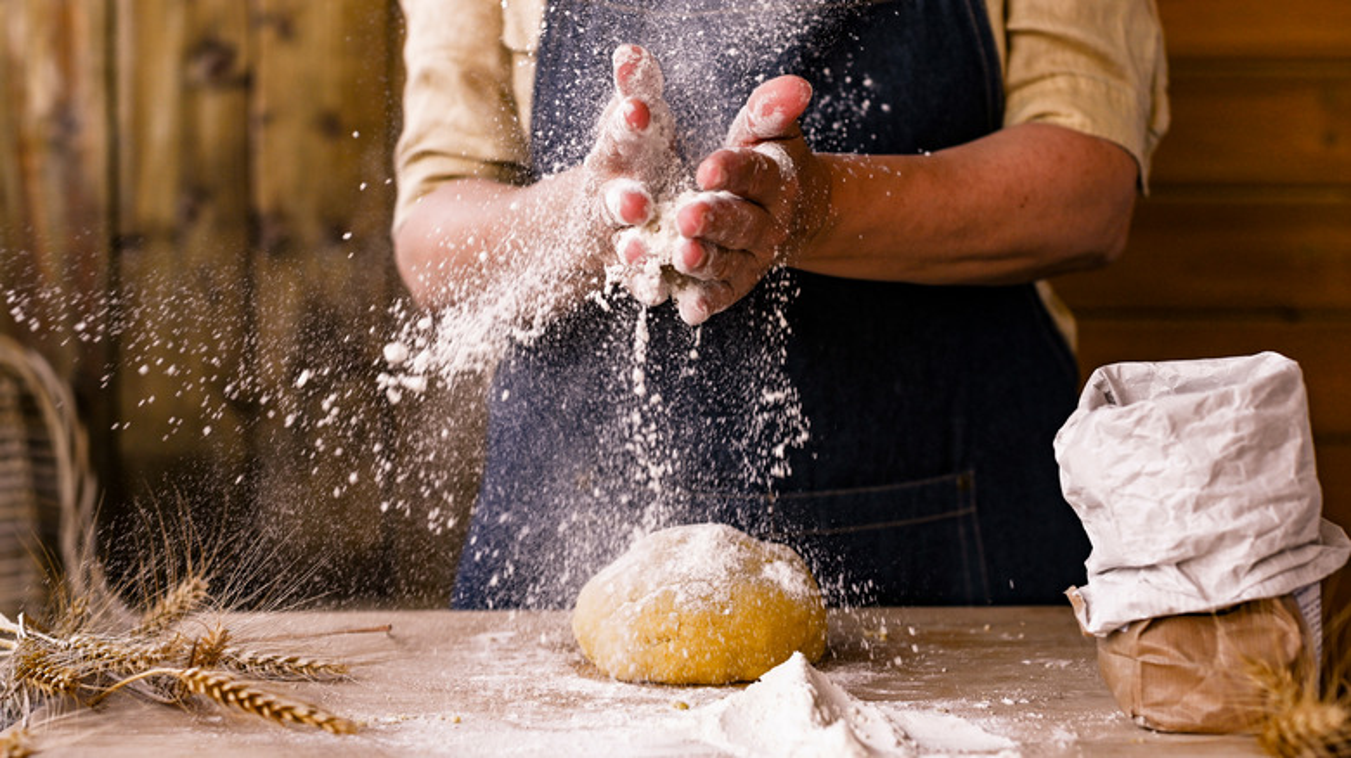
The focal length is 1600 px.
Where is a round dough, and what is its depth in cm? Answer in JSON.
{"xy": [700, 608], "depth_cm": 98.6}
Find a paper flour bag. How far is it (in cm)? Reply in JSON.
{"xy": [1197, 533], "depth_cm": 83.7}
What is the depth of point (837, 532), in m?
1.259
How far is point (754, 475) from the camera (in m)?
1.255
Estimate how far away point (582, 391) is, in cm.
127.4
